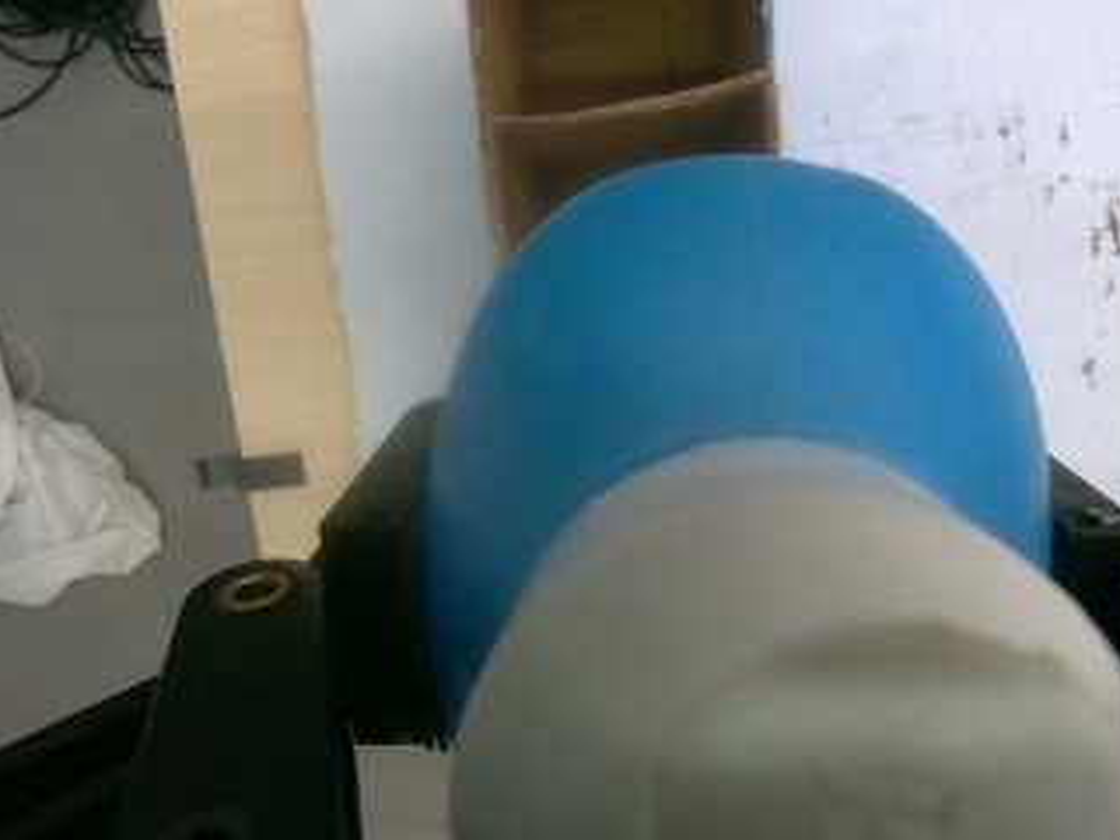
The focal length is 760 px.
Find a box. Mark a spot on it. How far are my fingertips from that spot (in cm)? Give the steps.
Where the fingertips would meet: pixel (684, 470), depth ≈ 11.4 cm
Box: pixel (621, 85), depth ≈ 40.7 cm
Ahead = object depth − fingertip depth = 40.7 − 11.4 = 29.3 cm
Right of the fingertips ≈ -0.9 cm
Down from the fingertips ≈ -18.7 cm
Distance = √(ahead² + right² + down²) = √(29.3² + (-0.9)² + (-18.7)²) = 34.8 cm
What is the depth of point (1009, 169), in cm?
40.4
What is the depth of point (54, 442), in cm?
114.1
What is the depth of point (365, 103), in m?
0.423
